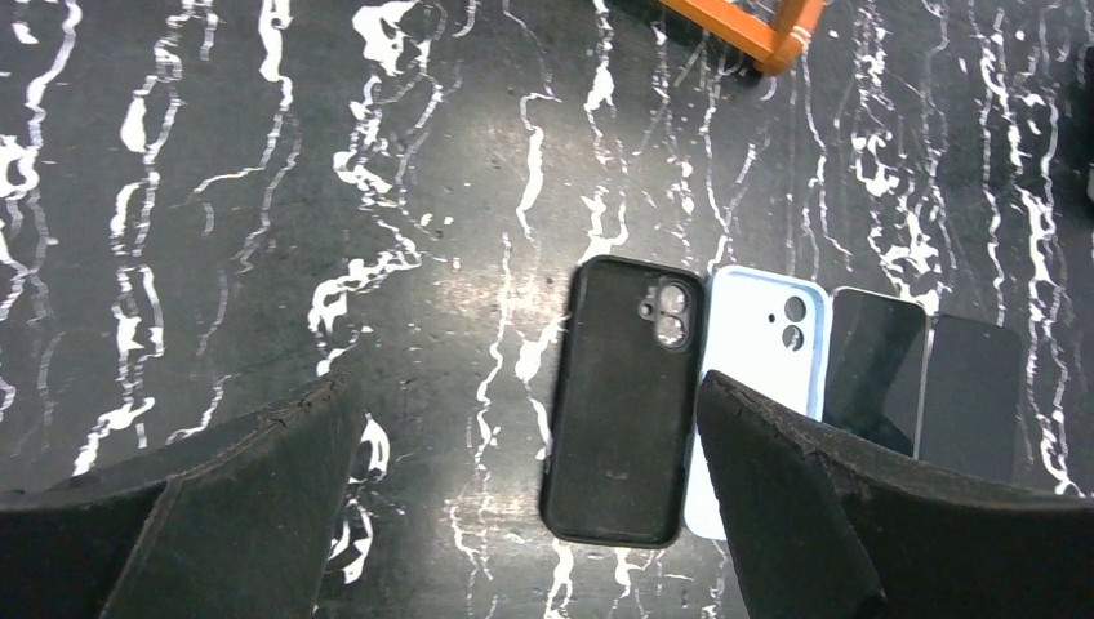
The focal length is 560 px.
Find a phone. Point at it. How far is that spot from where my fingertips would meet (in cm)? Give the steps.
Where the fingertips would meet: at (528, 381), depth ≈ 14.9 cm
Phone: at (632, 344), depth ≈ 30.8 cm
Ahead = object depth - fingertip depth = 30.8 - 14.9 = 15.9 cm
Right of the fingertips ≈ 5.5 cm
Down from the fingertips ≈ -0.1 cm
Total distance = √(ahead² + right² + down²) = √(15.9² + 5.5² + (-0.1)²) = 16.8 cm
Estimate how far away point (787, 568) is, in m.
0.097
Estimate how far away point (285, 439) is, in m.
0.104
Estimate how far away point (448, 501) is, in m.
0.283
